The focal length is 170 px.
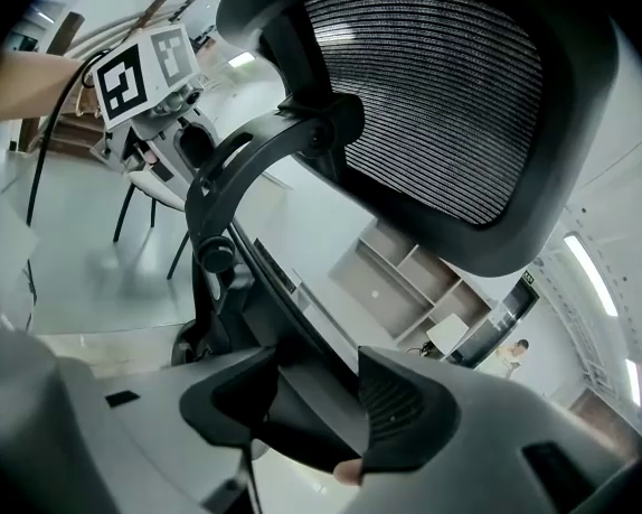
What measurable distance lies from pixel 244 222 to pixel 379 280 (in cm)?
113.5

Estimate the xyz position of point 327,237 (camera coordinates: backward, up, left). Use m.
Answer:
(-1.250, 0.142, -0.046)

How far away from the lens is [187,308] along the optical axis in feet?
2.367

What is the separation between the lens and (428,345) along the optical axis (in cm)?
75.4

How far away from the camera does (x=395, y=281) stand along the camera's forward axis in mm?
1037

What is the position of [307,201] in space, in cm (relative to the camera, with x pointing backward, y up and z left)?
(-138.7, 47.1, 11.5)

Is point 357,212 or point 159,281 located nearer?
point 159,281

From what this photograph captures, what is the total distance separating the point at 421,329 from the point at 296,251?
106.3 centimetres

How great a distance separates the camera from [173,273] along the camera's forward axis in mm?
808

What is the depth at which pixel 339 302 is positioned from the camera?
37.01 inches

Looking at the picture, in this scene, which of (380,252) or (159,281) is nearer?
(159,281)

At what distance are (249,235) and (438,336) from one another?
1492mm

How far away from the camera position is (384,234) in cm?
107.9

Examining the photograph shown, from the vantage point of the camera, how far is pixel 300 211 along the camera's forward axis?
1413 mm

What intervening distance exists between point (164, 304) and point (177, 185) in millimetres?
860

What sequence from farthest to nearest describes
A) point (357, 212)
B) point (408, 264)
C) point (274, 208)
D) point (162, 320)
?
point (274, 208) > point (357, 212) > point (408, 264) > point (162, 320)

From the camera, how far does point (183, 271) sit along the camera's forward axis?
87.5 centimetres
